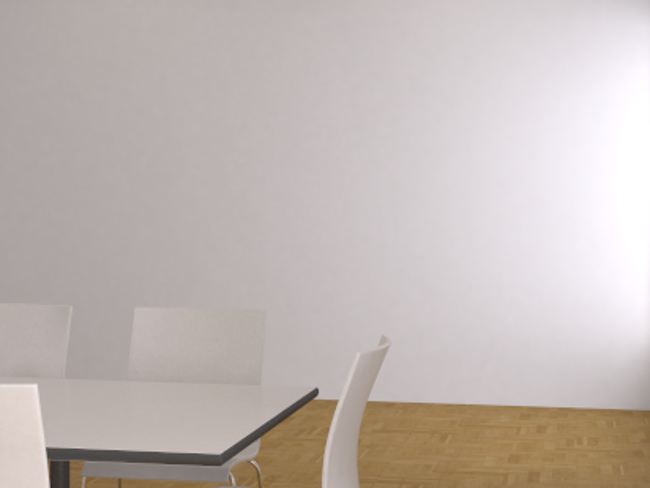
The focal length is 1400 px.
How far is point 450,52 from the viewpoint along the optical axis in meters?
9.07

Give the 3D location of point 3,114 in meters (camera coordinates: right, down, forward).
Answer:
(-2.20, -0.89, 9.63)

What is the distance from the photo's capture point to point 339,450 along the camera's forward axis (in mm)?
3590

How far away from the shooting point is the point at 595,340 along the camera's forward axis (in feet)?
29.4

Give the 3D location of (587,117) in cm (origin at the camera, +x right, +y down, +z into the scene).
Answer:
(168, -81, 892)

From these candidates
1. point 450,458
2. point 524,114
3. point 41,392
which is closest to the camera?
point 41,392

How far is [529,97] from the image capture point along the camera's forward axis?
899 cm

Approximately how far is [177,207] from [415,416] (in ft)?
7.19

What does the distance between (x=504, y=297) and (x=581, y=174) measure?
3.07ft

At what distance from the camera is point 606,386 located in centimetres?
895

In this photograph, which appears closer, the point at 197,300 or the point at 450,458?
the point at 450,458

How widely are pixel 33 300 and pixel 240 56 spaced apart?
220 cm

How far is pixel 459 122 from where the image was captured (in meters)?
9.07

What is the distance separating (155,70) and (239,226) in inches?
47.1

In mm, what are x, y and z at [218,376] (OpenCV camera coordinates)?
(-365, 455, 4820)

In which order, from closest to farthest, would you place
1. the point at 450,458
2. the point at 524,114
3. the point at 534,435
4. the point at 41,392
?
the point at 41,392 < the point at 450,458 < the point at 534,435 < the point at 524,114

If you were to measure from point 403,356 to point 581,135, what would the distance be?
1842 mm

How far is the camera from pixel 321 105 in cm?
924

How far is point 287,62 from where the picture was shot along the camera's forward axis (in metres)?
9.26

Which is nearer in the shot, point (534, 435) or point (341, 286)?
point (534, 435)

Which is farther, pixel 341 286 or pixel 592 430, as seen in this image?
pixel 341 286

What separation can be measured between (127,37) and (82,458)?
6525 millimetres

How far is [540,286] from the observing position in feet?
29.5
